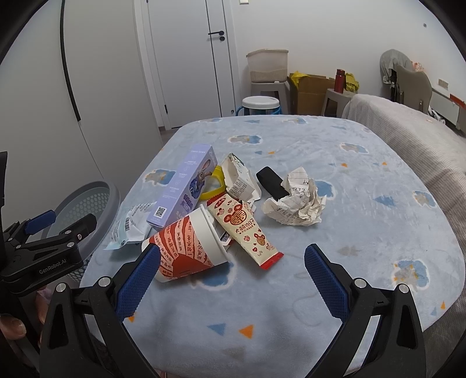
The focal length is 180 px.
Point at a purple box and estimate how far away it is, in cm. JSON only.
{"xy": [183, 191], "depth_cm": 22.9}
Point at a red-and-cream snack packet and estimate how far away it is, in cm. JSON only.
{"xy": [241, 230], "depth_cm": 20.0}
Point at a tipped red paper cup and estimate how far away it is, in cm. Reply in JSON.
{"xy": [189, 247], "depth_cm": 15.9}
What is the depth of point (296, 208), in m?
0.216
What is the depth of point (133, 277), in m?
0.071
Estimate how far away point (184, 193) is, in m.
0.232
